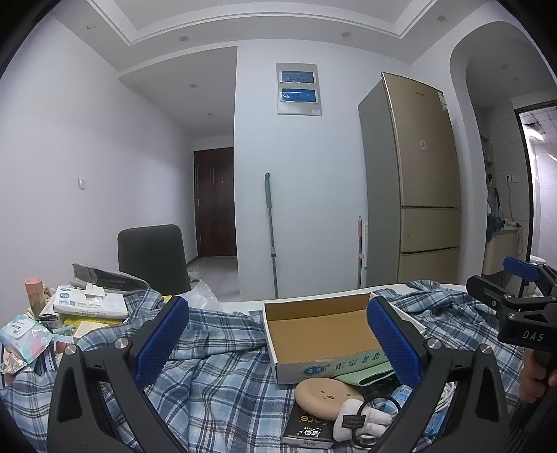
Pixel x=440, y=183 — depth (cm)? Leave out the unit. 95.0
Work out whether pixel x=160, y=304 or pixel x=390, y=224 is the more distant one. pixel x=390, y=224
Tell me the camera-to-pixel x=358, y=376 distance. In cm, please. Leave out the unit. 21.7
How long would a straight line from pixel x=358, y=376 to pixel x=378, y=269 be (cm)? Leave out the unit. 122.4
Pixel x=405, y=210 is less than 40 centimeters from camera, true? no
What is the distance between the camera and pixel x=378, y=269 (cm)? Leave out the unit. 130.1
